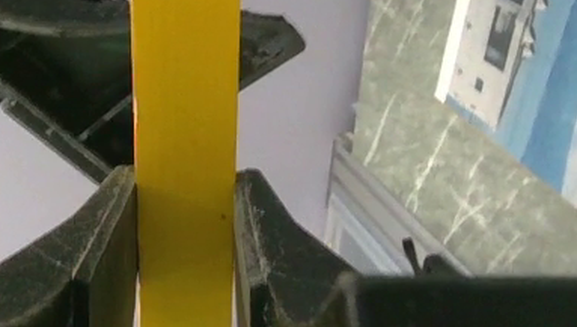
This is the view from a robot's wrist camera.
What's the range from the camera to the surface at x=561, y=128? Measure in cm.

approx. 46.4 centimetres

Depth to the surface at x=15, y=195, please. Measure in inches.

approx. 25.2 inches

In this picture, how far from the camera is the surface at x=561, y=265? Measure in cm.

approx. 49.3 centimetres

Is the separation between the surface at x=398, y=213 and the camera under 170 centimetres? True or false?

true

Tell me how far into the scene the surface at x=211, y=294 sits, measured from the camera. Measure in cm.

approx. 14.2 centimetres

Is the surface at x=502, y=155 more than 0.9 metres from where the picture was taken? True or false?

false

